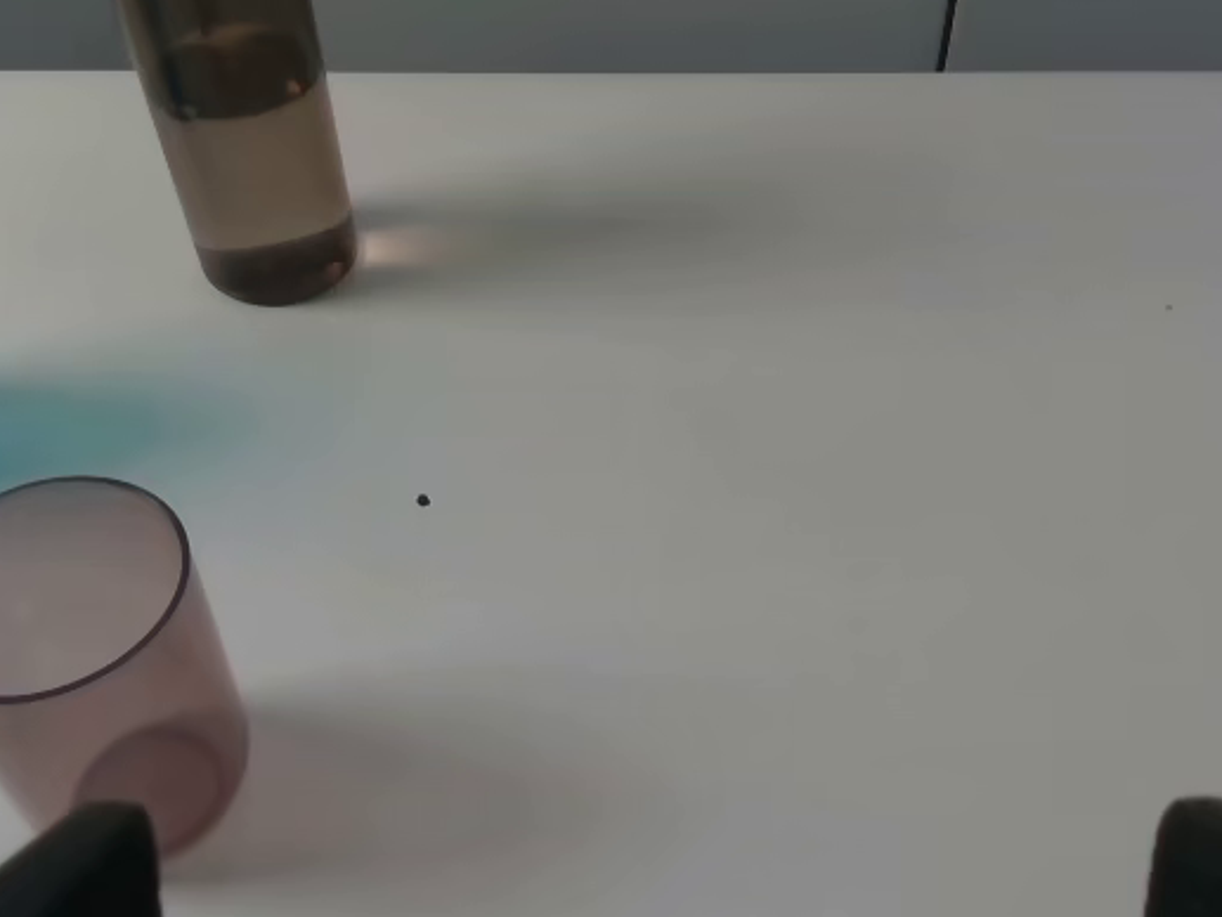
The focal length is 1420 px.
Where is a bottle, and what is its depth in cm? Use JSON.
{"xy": [249, 121], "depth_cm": 50.1}
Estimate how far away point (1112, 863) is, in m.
0.38
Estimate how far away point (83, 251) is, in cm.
59.1
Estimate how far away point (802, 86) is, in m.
0.66
